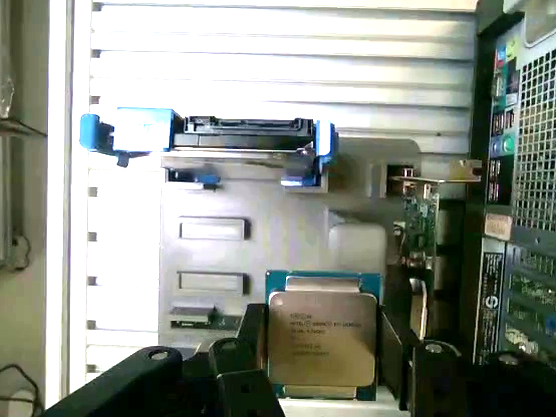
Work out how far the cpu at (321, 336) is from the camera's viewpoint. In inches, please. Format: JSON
{"result_in": 6}
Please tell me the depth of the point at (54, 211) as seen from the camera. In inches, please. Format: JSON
{"result_in": 14}
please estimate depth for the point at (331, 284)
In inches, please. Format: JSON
{"result_in": 6}
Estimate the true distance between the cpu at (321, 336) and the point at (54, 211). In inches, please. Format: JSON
{"result_in": 12}
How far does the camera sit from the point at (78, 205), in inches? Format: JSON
{"result_in": 14}
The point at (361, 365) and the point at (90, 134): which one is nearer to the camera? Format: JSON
{"result": "point at (361, 365)"}
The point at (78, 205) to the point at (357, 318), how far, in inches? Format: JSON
{"result_in": 12}
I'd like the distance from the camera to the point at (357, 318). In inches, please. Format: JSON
{"result_in": 6}
